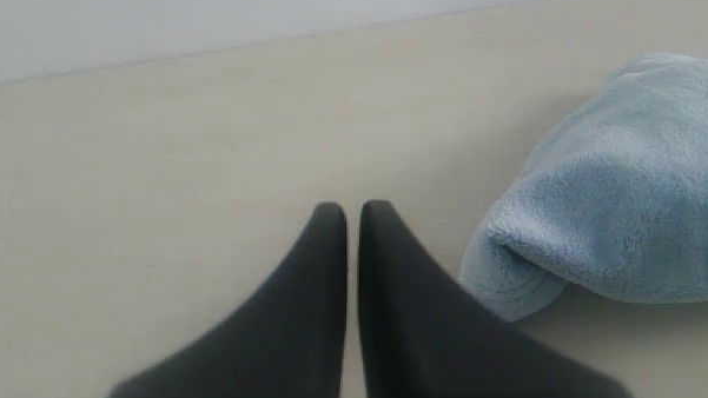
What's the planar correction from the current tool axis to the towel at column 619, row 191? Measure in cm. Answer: right 12.4 cm, down 5.7 cm
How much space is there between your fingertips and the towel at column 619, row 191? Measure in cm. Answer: approximately 19.8 cm
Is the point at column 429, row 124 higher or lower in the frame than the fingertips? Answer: higher
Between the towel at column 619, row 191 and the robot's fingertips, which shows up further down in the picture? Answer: the robot's fingertips
